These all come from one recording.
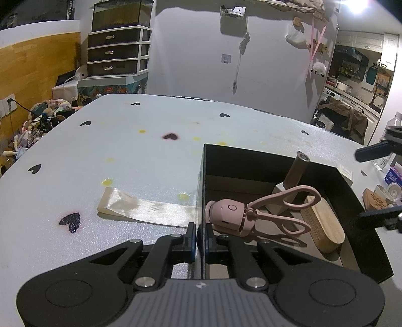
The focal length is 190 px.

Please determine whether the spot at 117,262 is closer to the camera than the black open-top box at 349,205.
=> yes
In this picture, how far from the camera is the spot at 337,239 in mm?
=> The depth is 178 mm.
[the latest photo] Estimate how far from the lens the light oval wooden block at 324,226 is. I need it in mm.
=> Approximately 192 mm.
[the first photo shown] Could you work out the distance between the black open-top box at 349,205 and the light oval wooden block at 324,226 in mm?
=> Looks like 48 mm.
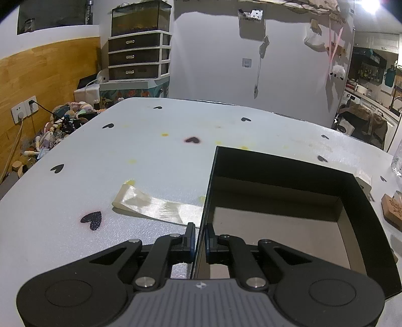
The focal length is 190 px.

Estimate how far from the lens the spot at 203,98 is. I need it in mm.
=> That's 1122 mm.
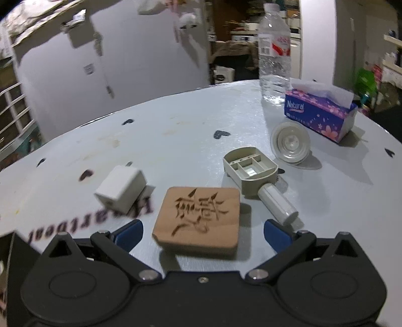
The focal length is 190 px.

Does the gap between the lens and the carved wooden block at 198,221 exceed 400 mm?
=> no
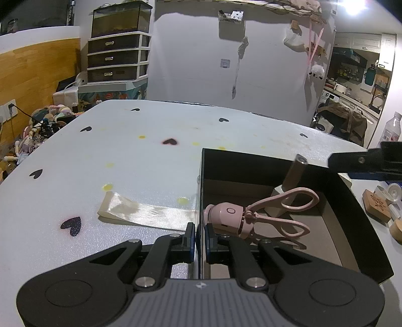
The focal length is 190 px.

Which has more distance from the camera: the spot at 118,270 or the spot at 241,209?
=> The spot at 241,209, I'd say.
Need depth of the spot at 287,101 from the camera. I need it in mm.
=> Approximately 1045 mm.
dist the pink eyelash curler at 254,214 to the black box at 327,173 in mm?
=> ~140 mm
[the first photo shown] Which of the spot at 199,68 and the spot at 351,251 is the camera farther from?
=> That's the spot at 199,68.
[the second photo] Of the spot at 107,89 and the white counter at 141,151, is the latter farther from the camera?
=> no
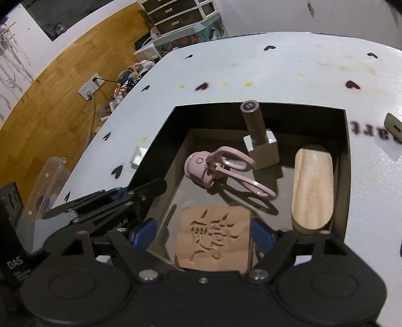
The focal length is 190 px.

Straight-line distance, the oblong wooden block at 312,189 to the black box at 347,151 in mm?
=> About 50 mm apart.
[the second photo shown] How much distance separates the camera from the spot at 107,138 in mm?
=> I'd say 357 mm.
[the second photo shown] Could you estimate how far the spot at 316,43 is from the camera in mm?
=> Looks like 711 mm.
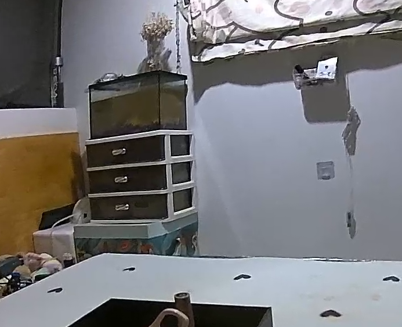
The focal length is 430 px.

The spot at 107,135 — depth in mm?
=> Maybe 1509 mm.
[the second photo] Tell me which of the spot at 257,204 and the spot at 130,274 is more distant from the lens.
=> the spot at 257,204
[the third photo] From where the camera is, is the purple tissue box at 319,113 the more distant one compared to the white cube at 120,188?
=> yes
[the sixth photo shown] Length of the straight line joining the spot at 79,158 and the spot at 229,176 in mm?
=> I'd say 697 mm.
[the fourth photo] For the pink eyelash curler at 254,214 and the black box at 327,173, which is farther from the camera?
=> The black box lies farther out.
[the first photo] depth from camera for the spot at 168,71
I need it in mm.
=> It's about 1011 mm away.
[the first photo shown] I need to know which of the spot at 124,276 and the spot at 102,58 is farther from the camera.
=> The farther one is the spot at 102,58.
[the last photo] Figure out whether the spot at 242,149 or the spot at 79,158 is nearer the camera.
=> The spot at 242,149, by the look of it.
